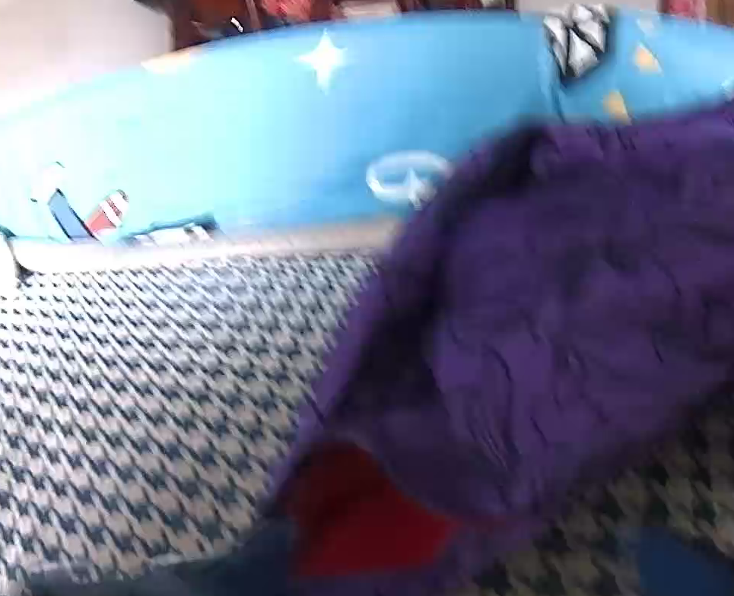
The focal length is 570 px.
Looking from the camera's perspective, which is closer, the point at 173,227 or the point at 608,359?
the point at 608,359

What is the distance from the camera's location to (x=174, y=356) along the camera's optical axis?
1.295ft

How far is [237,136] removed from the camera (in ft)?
1.678

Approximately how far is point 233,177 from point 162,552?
0.358 meters

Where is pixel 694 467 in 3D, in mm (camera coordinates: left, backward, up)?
(-161, -237, -81)

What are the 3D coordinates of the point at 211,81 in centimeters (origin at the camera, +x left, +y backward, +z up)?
(15.4, -50.6, 21.0)

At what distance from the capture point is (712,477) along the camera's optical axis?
23.0 cm

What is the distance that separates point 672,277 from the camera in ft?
0.607

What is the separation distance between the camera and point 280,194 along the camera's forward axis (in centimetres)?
51.3

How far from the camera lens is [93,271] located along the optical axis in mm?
538

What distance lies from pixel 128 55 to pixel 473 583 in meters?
1.766

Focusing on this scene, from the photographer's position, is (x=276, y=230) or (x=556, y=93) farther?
(x=276, y=230)

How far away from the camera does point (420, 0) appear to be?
5.044 ft

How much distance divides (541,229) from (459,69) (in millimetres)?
242

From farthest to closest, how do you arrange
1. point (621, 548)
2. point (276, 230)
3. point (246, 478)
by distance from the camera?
1. point (276, 230)
2. point (246, 478)
3. point (621, 548)

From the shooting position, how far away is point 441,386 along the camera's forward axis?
9.24 inches

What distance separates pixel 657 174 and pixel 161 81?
481mm
